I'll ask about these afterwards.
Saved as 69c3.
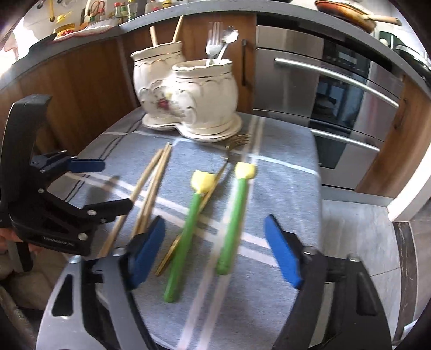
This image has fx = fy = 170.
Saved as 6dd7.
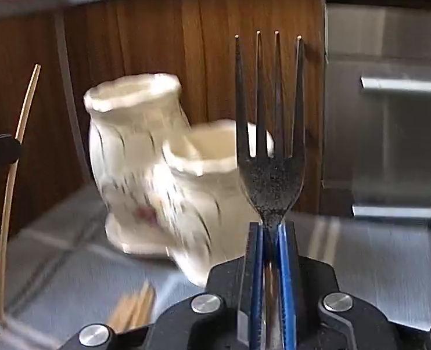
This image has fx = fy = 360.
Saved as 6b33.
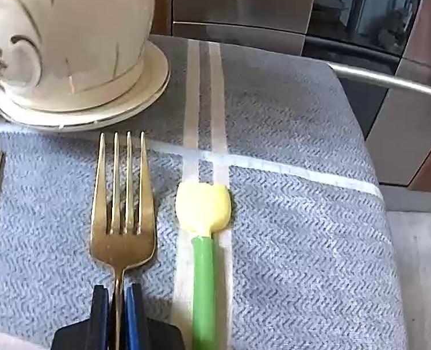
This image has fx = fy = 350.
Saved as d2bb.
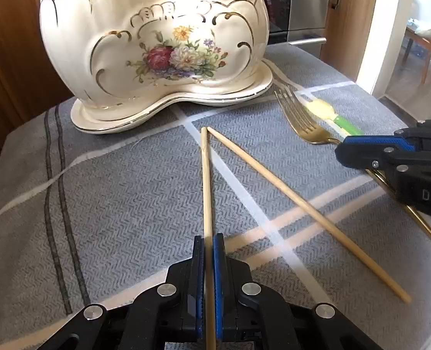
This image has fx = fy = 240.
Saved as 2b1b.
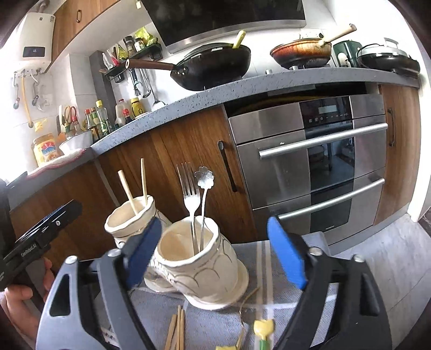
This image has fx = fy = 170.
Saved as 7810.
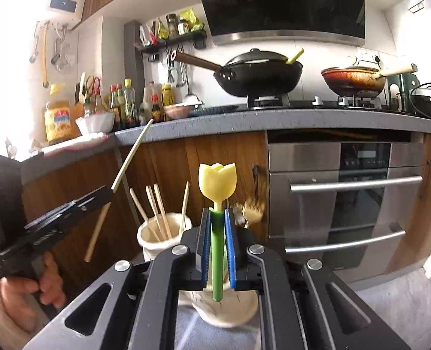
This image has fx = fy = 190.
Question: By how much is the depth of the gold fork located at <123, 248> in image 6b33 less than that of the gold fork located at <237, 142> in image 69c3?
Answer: 0.116 m

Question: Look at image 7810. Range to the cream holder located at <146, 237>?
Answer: 0.252 m

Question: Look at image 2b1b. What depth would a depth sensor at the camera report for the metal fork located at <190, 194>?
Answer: 0.211 m

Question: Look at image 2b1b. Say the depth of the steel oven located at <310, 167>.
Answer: 0.434 m

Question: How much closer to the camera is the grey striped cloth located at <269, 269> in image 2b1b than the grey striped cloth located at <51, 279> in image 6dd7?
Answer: 0.094 m

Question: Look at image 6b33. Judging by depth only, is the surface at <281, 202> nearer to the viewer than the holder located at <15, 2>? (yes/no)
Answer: no

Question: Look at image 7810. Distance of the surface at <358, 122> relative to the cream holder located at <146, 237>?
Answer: 0.511 m

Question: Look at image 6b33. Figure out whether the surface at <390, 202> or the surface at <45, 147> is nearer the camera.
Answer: the surface at <45, 147>

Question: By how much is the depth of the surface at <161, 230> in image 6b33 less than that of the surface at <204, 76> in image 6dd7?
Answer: 0.411 m

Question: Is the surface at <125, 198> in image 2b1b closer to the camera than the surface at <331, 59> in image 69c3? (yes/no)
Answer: no

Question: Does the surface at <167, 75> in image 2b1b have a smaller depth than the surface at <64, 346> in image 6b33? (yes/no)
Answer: no

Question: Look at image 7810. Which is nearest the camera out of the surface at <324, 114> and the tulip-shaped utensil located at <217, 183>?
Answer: the tulip-shaped utensil located at <217, 183>

